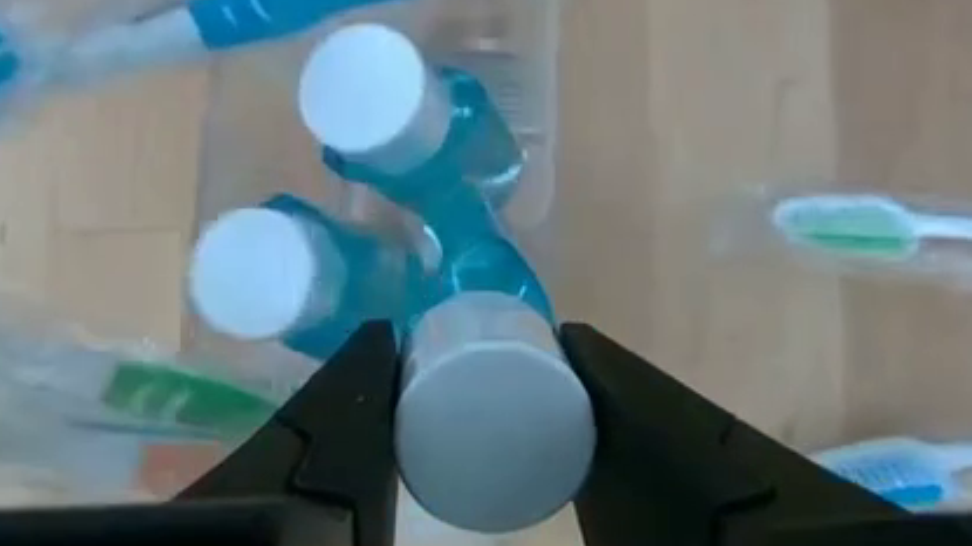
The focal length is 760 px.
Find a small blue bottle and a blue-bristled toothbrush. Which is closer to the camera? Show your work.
Small blue bottle: at (298, 277), depth ~ 12.5 cm
Blue-bristled toothbrush: at (902, 467), depth ~ 17.8 cm
Compare the depths: 12.5 < 17.8
Closer to the camera: small blue bottle
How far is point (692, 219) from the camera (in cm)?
20.3
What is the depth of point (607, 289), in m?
0.21
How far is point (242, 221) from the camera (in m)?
0.13
